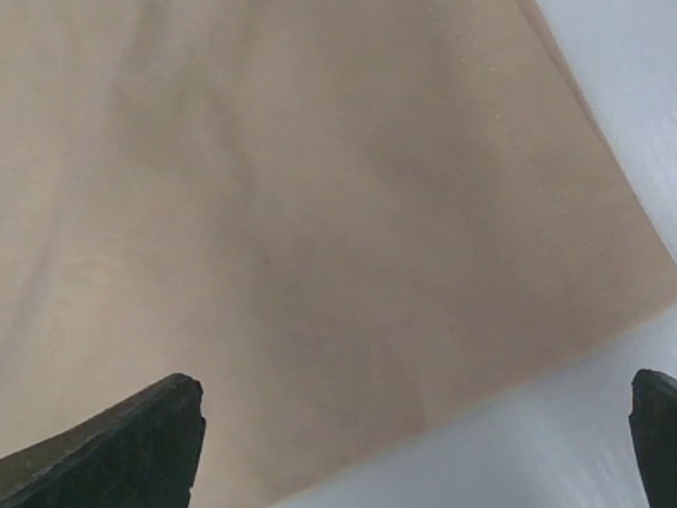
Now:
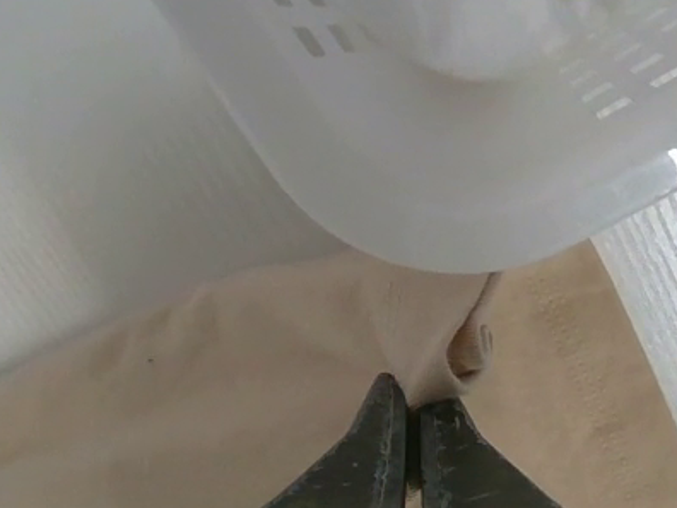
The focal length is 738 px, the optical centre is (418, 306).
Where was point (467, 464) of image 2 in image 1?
on the gripper
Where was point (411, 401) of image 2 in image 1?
on the gripper
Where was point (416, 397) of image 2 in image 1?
on the gripper
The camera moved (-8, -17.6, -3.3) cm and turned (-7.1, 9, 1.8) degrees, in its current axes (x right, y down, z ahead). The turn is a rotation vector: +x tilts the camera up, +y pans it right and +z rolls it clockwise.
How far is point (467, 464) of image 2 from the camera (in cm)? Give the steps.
In image 1: it moves with the camera, so can't triangulate
Depth by eye ≈ 9.5 cm
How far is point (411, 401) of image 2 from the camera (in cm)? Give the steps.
In image 1: it moves with the camera, so can't triangulate
Depth by eye ≈ 12.6 cm
